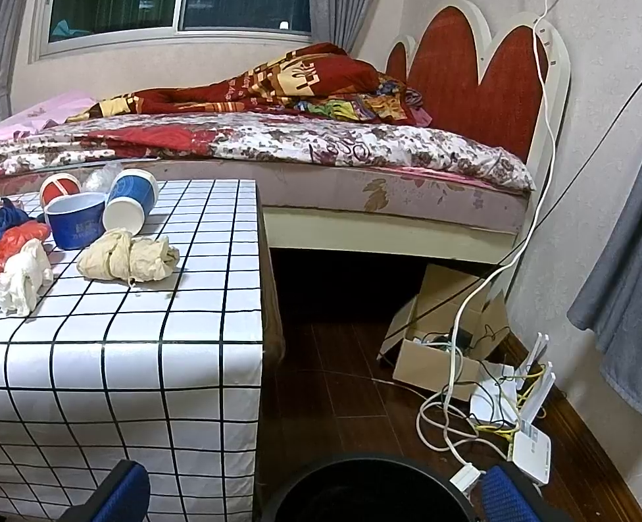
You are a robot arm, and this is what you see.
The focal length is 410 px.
[request] When you look at this photo, can you tell me which of the two, point (283, 398) or point (631, 361), is positioned farther away from the camera that took it?
[A] point (283, 398)
[B] point (631, 361)
[reply] A
[request] Farther one, point (198, 407) or point (541, 64)?
[A] point (198, 407)
[B] point (541, 64)
[reply] B
[request] Please determine whether point (118, 78) is closer to the camera than point (362, 187).
[A] No
[B] Yes
[reply] A
[request] How far away does point (194, 38) sit from the point where this was shot?
[A] 1946 millimetres
[B] 3229 millimetres
[C] 5356 millimetres
[D] 8884 millimetres
[reply] A
